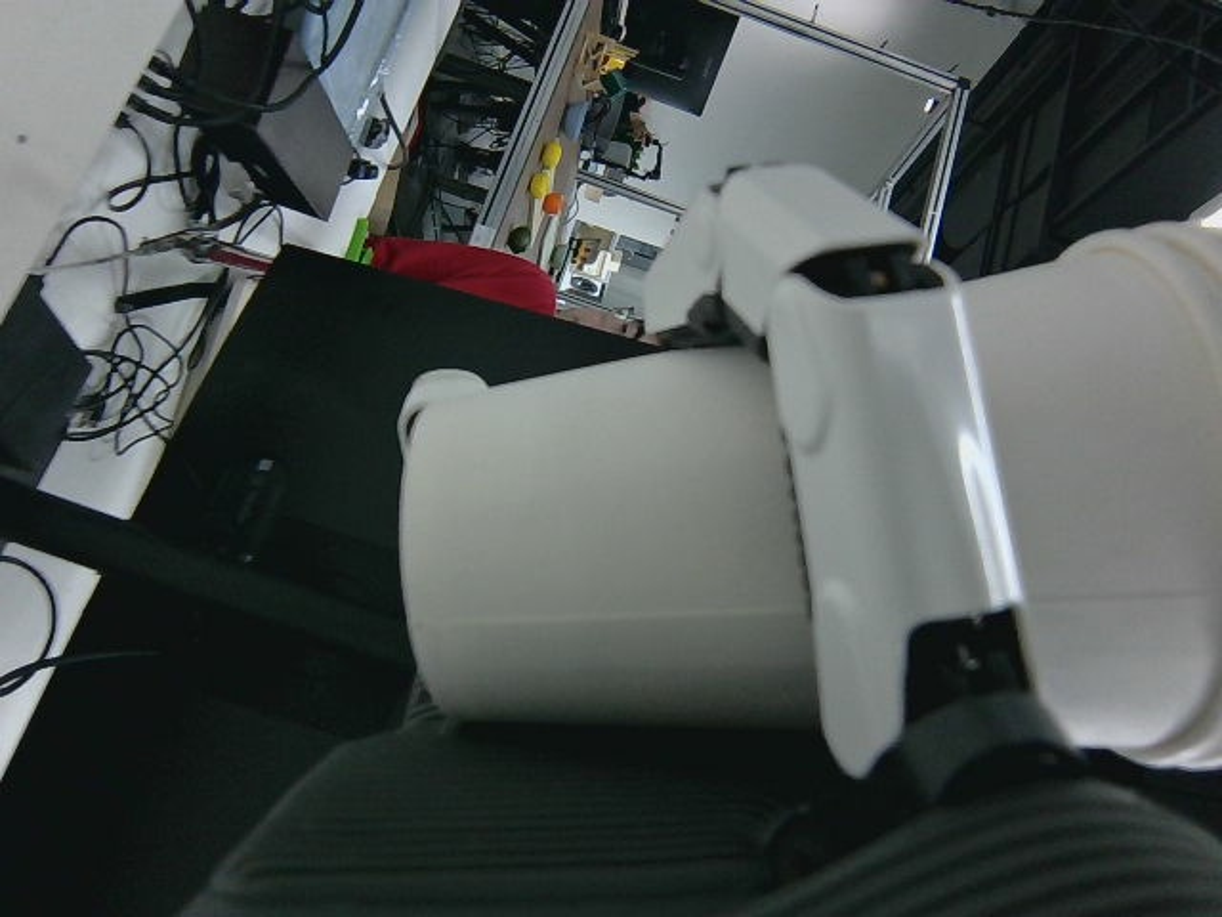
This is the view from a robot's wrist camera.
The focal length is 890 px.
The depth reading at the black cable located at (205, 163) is 28.7 in.
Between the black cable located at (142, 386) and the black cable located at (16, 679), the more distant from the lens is the black cable located at (142, 386).
